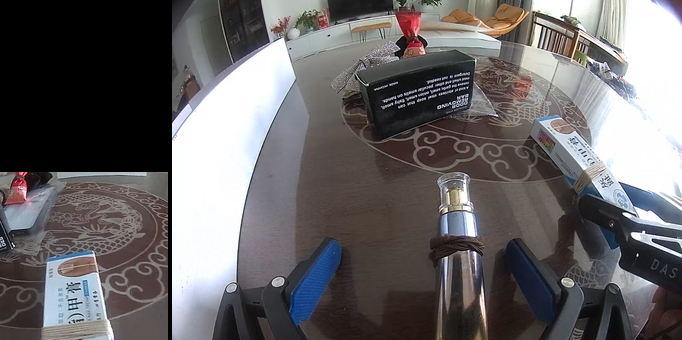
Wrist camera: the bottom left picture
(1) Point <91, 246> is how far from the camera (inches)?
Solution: 9 inches
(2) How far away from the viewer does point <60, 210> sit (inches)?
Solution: 12 inches
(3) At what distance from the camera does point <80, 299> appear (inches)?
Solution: 5 inches
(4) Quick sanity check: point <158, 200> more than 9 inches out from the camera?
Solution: yep
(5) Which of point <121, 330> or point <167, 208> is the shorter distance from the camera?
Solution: point <121, 330>
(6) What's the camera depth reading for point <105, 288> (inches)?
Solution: 7 inches
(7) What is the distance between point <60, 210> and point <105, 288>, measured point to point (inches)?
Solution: 7 inches
